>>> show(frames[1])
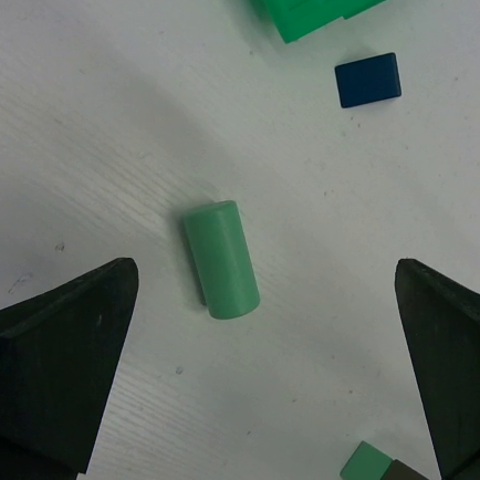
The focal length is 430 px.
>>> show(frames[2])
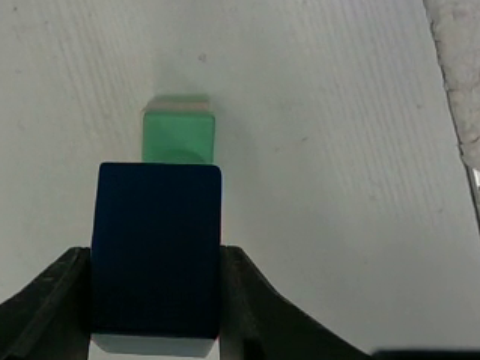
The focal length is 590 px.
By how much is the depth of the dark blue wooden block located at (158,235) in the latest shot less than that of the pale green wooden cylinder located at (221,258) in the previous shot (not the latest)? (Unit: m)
0.080 m.
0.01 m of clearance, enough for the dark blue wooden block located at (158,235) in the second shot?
No.
